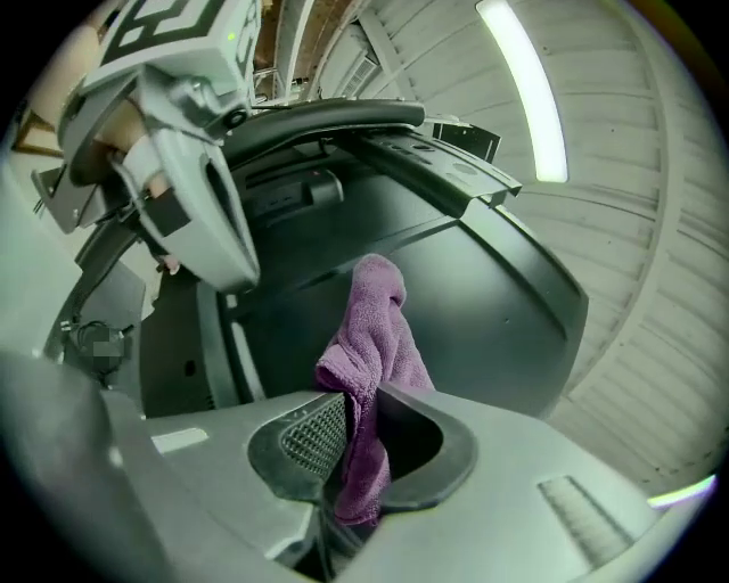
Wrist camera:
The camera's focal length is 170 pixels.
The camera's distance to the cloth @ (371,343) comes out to 4.1 inches.
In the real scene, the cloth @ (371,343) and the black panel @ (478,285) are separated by 6.1 inches, point to point.
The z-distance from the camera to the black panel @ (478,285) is 7.1 inches.
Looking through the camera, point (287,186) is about 8.9 inches away.
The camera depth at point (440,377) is 5.1 inches.
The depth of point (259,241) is 8.1 inches.
